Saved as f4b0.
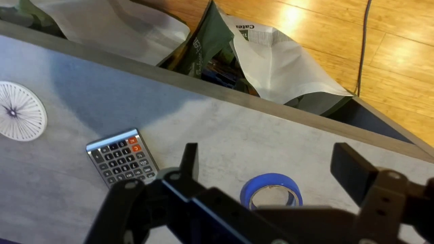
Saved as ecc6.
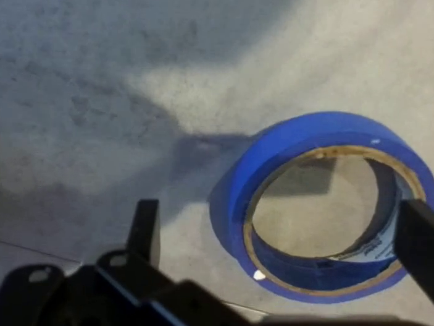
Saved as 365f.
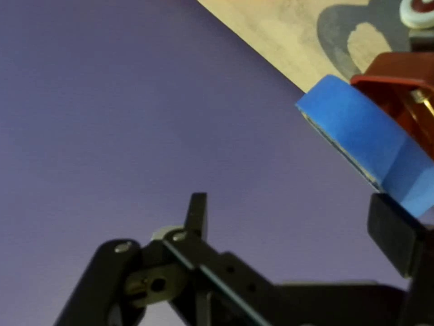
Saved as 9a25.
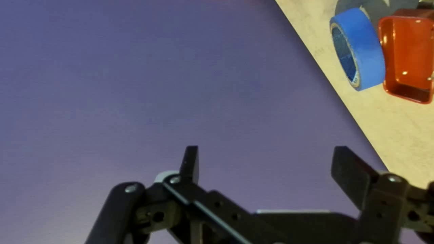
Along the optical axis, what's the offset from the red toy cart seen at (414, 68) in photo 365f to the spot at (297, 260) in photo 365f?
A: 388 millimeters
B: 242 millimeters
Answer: B: 242 millimeters
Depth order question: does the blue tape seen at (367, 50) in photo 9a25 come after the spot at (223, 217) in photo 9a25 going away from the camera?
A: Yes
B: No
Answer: A: Yes
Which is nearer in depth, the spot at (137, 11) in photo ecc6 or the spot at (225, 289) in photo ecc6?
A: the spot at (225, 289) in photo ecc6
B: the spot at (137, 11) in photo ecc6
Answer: B: the spot at (137, 11) in photo ecc6
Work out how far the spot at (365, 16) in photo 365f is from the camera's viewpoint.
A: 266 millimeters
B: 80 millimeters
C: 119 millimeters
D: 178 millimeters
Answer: D: 178 millimeters
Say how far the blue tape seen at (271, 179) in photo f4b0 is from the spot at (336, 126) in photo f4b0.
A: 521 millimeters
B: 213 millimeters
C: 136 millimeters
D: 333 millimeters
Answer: C: 136 millimeters
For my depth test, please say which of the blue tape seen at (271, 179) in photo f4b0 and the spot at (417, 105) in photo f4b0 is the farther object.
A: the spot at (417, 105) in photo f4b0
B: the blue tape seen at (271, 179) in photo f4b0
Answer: A: the spot at (417, 105) in photo f4b0
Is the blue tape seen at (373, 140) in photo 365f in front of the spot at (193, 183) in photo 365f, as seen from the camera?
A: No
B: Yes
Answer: B: Yes
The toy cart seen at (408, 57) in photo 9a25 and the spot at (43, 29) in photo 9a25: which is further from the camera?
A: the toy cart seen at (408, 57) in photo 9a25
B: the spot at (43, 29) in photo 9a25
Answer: B: the spot at (43, 29) in photo 9a25
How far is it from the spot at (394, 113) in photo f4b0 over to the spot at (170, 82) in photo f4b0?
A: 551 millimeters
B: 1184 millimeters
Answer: B: 1184 millimeters
